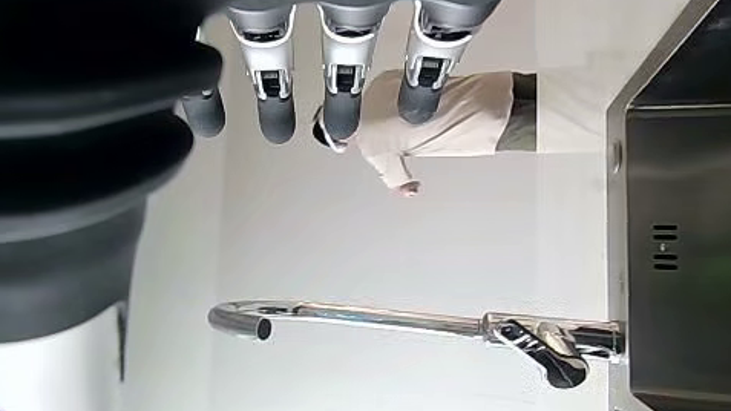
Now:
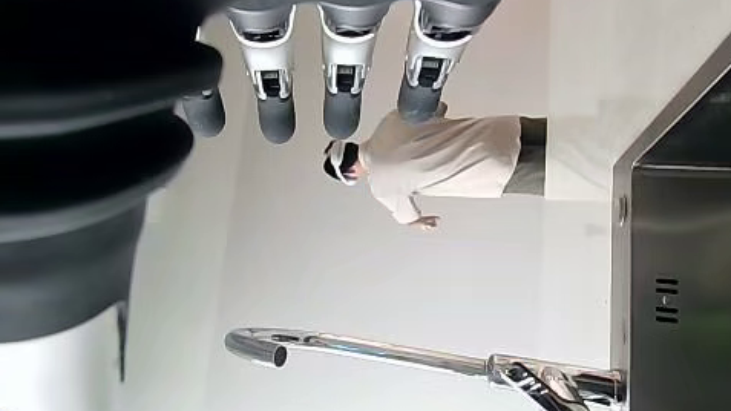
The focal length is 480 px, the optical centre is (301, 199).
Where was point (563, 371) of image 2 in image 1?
[559, 326]
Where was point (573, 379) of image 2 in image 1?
[571, 333]
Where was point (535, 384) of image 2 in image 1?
[531, 340]
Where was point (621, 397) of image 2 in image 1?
[620, 349]
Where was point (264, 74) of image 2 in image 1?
on the gripper
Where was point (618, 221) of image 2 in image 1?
[612, 168]
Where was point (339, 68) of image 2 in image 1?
on the gripper
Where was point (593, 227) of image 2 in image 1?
[587, 178]
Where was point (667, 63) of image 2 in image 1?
out of view
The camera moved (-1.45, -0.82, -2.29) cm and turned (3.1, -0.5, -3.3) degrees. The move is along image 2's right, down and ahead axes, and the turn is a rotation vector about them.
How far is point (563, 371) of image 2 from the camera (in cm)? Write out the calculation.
Same point in image 1: (559, 326)
Lens distortion: small
Corrected for the turn = (559, 326) rotated by (-3.1, 0.5, 3.3) degrees = (560, 370)
Disparity in x = 560 - 563 = -3 px, too small to triangulate
Depth ≈ 48.4 cm
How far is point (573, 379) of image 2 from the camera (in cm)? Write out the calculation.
Same point in image 1: (571, 333)
Lens distortion: small
Corrected for the turn = (571, 333) rotated by (-3.1, 0.5, 3.3) degrees = (572, 378)
Disparity in x = 572 - 573 = -1 px, too small to triangulate
Depth ≈ 47.6 cm
